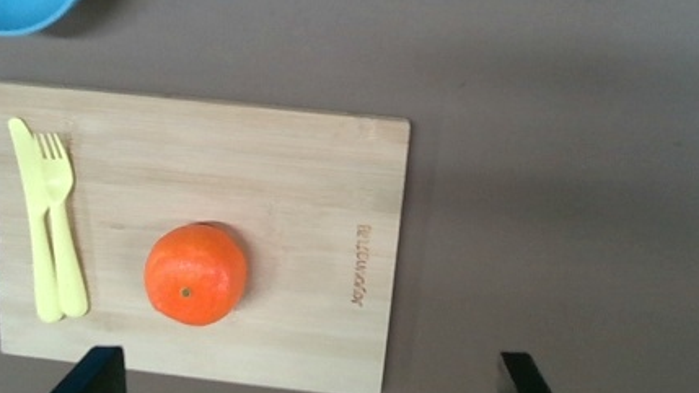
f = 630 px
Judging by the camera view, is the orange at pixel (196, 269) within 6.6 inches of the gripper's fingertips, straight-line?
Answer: no
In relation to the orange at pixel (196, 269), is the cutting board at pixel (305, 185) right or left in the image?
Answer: right
